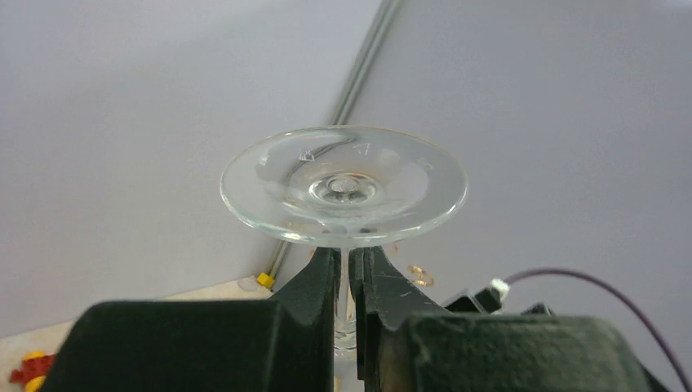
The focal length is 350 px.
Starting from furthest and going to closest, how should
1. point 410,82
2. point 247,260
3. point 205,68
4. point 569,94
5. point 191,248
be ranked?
point 247,260 → point 410,82 → point 191,248 → point 569,94 → point 205,68

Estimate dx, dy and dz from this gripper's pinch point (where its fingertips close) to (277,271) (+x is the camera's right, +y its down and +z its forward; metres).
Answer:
(-0.213, 0.197, 0.865)

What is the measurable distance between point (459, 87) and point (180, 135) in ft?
1.833

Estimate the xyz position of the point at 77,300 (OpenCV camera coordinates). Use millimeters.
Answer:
(-470, 180, 599)

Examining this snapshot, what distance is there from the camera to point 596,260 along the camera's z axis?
0.621 meters

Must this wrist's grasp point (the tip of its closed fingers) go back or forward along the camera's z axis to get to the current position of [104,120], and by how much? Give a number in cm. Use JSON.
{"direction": "forward", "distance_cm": 34.8}

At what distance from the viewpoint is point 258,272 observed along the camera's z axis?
98.7 centimetres

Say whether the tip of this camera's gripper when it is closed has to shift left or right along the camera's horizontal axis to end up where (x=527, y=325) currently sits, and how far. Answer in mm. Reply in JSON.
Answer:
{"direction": "right", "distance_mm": 17}

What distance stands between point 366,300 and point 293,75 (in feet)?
2.353

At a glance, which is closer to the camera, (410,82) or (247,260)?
(410,82)

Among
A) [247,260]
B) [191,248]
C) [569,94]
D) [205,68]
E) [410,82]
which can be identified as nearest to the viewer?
[205,68]

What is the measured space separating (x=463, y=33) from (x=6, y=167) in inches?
31.45

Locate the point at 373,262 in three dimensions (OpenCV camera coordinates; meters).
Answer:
(0.007, 0.020, 0.109)

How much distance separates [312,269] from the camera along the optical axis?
0.102 m

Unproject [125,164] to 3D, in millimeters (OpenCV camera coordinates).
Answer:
(-357, -50, 551)

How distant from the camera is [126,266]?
645 millimetres

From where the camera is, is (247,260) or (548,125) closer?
(548,125)

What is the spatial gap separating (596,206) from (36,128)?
861 mm

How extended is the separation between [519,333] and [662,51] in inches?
30.35

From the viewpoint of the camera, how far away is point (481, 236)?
72.7 cm

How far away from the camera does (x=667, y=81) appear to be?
56.8 cm

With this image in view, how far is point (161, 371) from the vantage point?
0.030 m

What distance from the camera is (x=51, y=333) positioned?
57.0cm

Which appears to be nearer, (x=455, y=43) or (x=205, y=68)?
(x=205, y=68)

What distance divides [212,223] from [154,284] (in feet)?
0.542

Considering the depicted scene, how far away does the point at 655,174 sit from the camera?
1.887 ft

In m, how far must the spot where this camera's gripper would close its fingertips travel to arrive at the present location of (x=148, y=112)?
0.524
